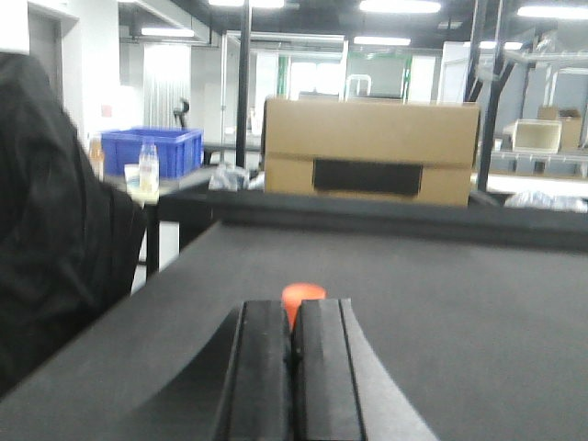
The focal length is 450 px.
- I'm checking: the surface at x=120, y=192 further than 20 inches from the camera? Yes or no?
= Yes
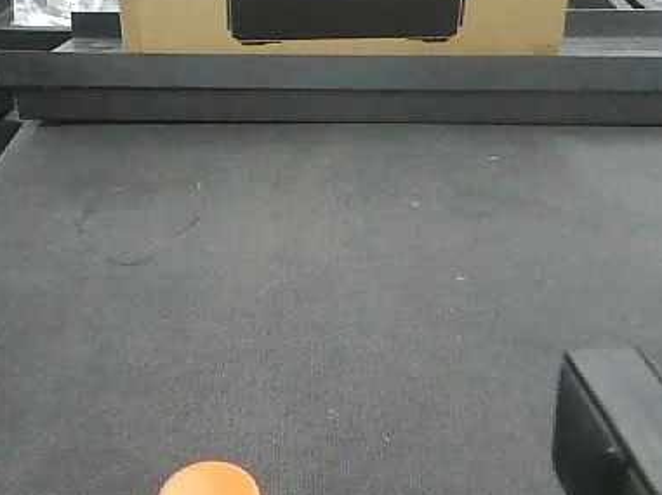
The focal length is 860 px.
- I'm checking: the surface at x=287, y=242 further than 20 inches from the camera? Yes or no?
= Yes
